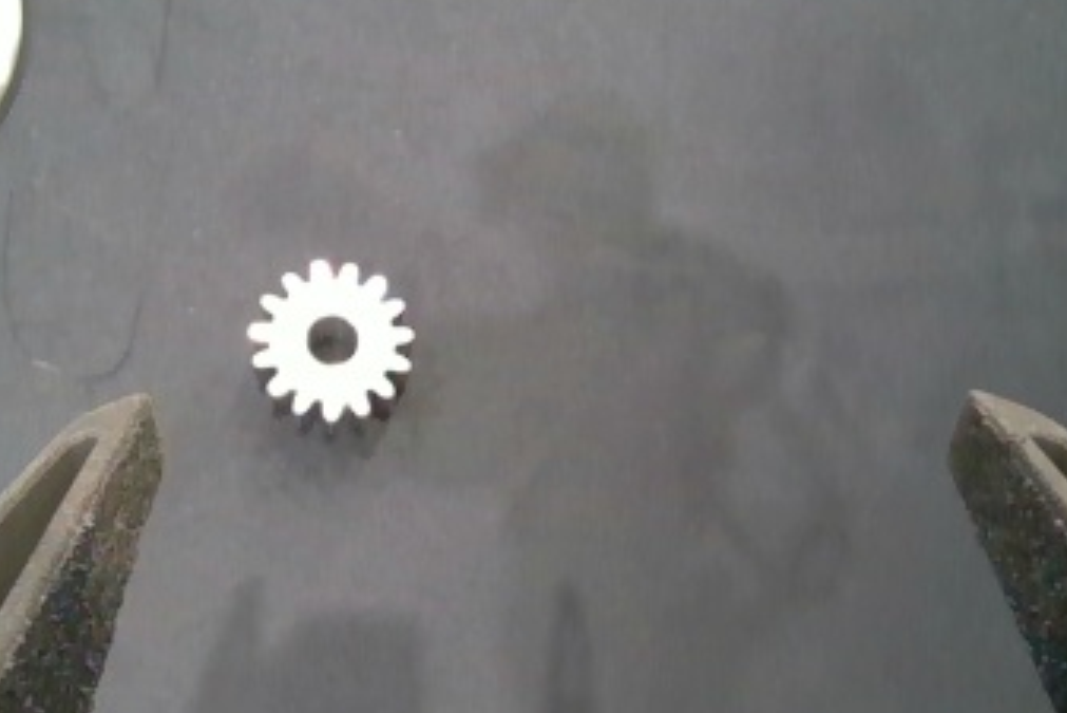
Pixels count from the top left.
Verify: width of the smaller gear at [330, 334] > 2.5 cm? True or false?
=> True
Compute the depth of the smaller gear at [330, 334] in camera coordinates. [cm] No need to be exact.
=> 33
